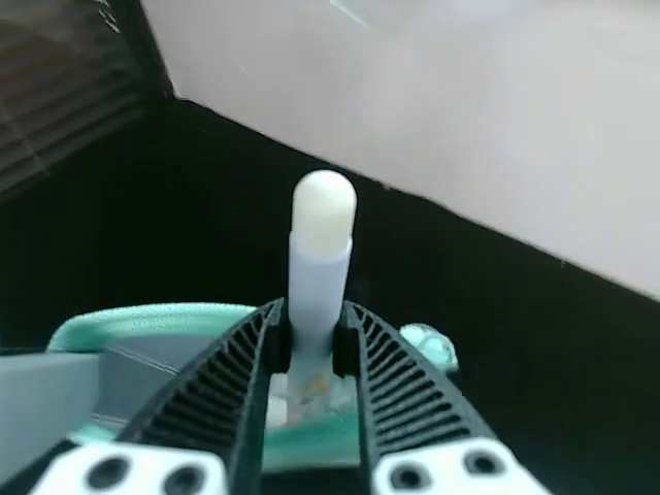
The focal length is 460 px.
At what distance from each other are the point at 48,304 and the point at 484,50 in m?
0.43

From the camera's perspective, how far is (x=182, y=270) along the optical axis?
1.455ft

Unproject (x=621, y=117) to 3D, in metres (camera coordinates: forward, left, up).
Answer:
(0.346, -0.207, 0.097)

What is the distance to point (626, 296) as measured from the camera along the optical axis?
40.4 centimetres

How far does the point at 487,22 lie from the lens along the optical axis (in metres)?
0.35

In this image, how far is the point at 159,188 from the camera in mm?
532

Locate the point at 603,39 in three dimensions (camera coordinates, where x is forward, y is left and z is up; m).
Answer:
(0.317, -0.178, 0.142)

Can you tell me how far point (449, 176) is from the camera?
1.556 ft

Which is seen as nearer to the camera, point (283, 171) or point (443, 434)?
point (443, 434)

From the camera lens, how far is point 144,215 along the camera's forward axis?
50.2 cm

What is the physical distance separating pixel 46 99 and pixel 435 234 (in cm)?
54.3

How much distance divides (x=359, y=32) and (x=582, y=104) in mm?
202

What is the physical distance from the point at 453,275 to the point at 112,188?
1.289 feet

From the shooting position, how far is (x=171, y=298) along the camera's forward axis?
1.385ft

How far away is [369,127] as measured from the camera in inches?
19.62

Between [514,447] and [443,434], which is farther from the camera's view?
[514,447]

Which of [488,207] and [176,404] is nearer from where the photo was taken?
[176,404]

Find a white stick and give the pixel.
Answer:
(322,242)
